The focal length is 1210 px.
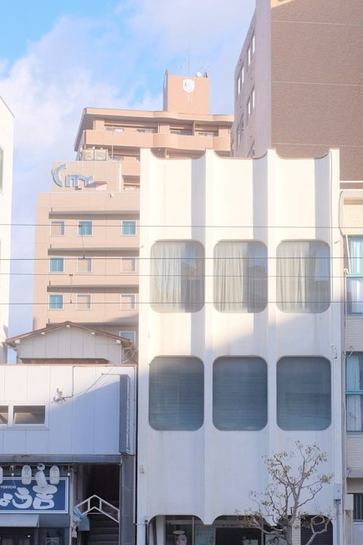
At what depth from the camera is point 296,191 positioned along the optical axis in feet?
120

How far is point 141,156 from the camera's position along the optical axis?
3673 cm

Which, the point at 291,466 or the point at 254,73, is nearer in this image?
the point at 291,466

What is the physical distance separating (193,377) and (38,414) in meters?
4.62

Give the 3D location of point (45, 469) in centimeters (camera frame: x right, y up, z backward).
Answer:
(-386, -559, -3416)

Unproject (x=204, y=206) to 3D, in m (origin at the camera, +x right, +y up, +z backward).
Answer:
(0.70, 1.97, -36.57)

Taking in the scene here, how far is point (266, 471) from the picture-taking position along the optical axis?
113 ft

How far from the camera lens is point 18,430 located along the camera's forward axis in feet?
113

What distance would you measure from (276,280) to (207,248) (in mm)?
2294

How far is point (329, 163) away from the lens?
36560 mm

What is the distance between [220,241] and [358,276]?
14.0ft

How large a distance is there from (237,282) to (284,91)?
76.2ft

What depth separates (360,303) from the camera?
35890mm

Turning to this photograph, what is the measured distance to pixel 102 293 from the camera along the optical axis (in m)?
76.3

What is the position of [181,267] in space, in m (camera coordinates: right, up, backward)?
(0.02, 0.16, -36.39)

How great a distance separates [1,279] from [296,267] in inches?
584

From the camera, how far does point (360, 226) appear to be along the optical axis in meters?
36.4

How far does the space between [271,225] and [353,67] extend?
23518 millimetres

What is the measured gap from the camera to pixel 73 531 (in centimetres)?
3385
